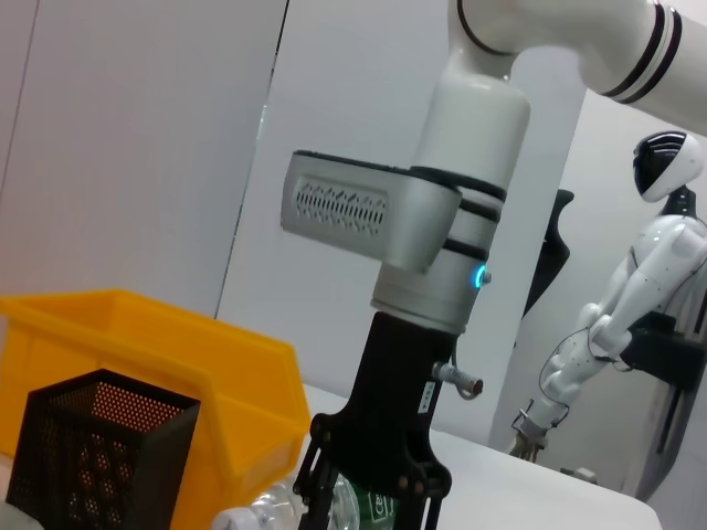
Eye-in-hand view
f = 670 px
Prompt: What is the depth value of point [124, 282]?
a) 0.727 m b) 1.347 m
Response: a

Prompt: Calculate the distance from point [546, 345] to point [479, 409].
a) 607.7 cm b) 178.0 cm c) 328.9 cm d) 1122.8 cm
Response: b

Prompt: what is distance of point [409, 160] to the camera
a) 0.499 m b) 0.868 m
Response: b

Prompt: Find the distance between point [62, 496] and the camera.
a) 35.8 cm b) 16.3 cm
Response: a

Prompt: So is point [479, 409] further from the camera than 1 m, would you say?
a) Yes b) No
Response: b

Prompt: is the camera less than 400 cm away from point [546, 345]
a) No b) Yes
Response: b

